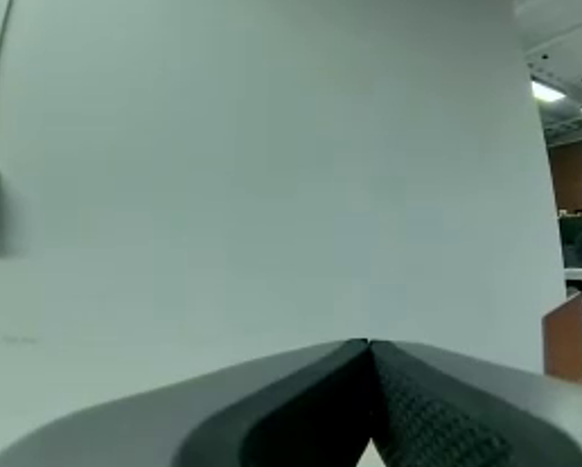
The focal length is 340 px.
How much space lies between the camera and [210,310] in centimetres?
74.8

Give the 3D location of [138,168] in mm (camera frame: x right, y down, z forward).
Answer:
(-320, -127, 699)

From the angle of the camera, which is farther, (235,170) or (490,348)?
(490,348)

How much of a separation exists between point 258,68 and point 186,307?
58.0cm

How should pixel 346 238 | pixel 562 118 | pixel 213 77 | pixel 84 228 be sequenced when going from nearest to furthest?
1. pixel 84 228
2. pixel 213 77
3. pixel 346 238
4. pixel 562 118

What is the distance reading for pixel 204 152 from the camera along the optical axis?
2.462 feet

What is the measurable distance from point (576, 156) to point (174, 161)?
6.962 m

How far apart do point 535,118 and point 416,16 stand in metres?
0.869

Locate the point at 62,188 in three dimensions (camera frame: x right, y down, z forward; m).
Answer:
(-0.457, -0.075, 0.643)

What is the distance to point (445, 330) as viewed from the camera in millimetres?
1010

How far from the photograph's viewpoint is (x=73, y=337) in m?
0.644

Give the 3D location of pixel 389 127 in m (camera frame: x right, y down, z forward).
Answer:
(0.288, -0.316, 0.953)

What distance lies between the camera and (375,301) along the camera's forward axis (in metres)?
0.910

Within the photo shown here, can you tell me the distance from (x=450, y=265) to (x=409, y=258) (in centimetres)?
18.1

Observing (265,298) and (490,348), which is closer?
(265,298)

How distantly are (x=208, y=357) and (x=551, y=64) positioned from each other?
397.8cm

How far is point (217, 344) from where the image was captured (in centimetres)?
74.9

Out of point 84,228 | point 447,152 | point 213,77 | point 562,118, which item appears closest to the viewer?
point 84,228

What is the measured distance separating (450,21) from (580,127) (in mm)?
5608

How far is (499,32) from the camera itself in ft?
4.155

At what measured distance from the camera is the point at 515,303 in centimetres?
117.7

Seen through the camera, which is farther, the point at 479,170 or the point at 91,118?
the point at 479,170

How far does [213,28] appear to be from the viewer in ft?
2.476
